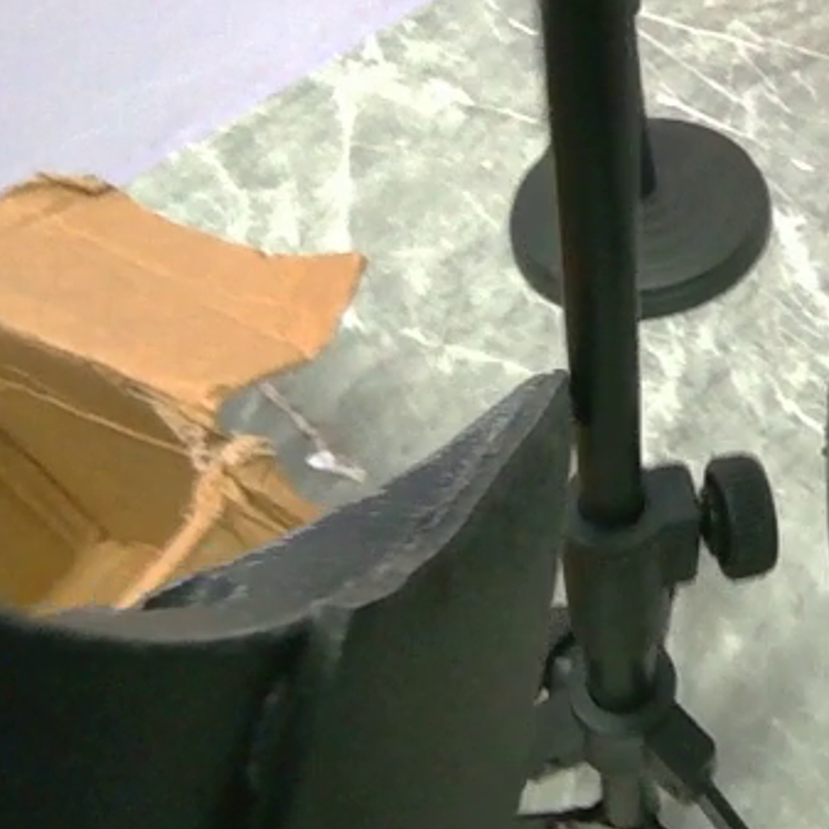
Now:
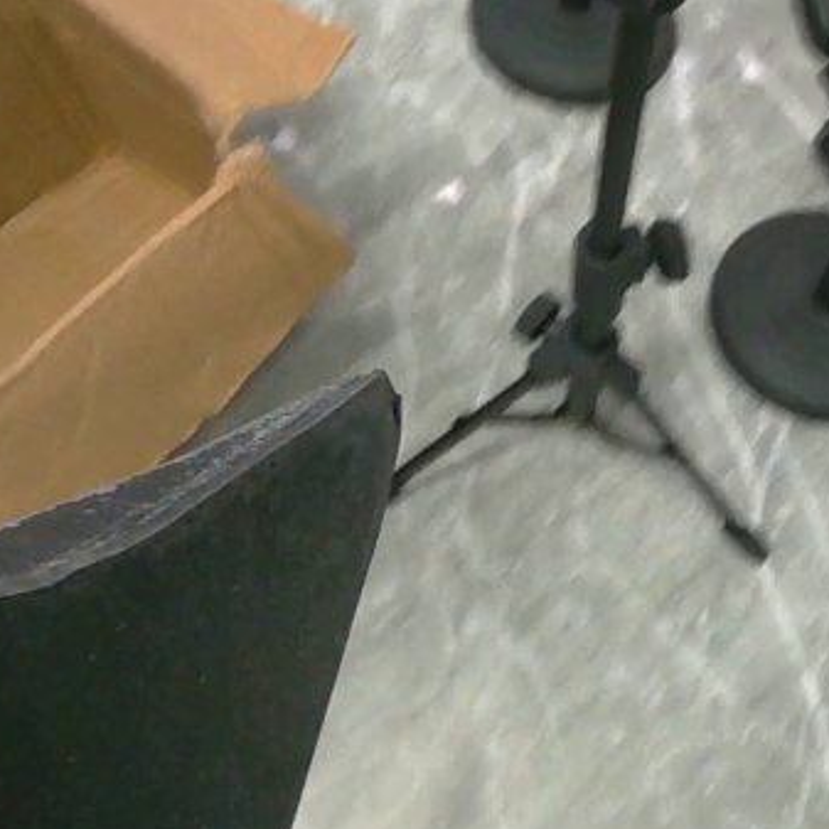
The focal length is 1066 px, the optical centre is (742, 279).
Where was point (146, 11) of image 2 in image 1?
[68, 304]
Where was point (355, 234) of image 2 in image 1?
hidden
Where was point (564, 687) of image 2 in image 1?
out of view
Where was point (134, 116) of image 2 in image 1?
[108, 475]
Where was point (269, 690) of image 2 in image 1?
on the gripper
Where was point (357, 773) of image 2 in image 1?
out of view
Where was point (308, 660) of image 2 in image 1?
on the gripper
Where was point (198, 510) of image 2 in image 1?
on the gripper
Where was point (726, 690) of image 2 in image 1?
out of view
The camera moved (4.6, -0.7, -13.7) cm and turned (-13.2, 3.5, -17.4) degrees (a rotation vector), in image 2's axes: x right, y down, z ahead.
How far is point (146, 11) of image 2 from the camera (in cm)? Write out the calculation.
Match in image 1: (68, 304)
Lens distortion: too large to triangulate
Estimated depth ≈ 37.1 cm
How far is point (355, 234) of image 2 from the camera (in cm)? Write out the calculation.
Match in image 1: hidden, so can't triangulate
Estimated depth ≈ 49.0 cm
